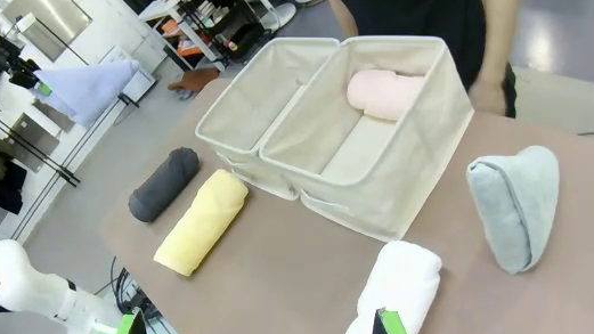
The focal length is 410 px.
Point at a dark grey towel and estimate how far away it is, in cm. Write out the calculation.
Location: (149, 200)
Endpoints: (134, 216), (194, 152)
Size in the image = sqrt((194 - 134)^2 + (216 - 152)^2) = 88 px
Physical size ≈ 21.0 cm
Depth = focal length * physical size / size in the image = 410 * 21.0 / 88 = 97.8 cm
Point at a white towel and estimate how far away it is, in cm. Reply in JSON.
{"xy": [403, 284], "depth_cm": 46.3}
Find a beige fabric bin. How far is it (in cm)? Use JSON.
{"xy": [336, 165], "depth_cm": 72.6}
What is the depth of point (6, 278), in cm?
81.7
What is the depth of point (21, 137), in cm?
377.0
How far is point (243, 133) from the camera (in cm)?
89.0
